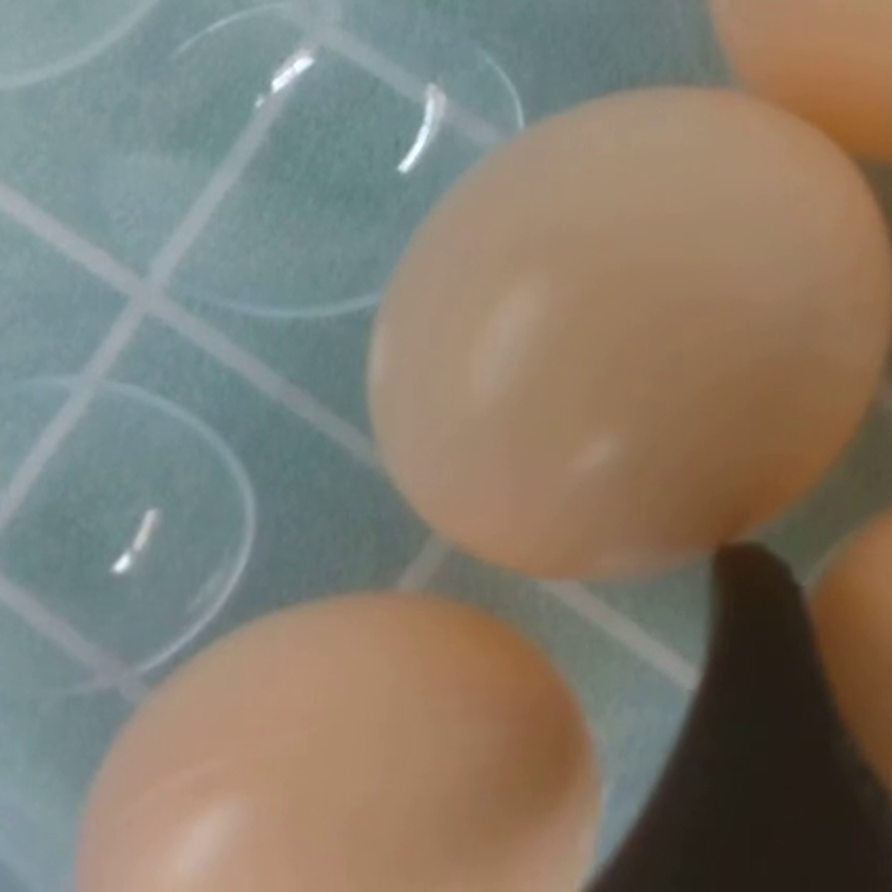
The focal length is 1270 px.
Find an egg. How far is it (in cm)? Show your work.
Pixel: (630, 341)
Opposite edges: (389, 466), (874, 199)
Apparent size = √((874 − 389)² + (466 − 199)²) = 554 px
True size ≈ 5.4 cm
Distance = focal length × true size / apparent size = 1270 × 5.4 / 554 = 12.4 cm
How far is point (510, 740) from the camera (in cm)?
11.7
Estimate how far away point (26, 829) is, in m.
0.160
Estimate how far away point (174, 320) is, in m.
0.161
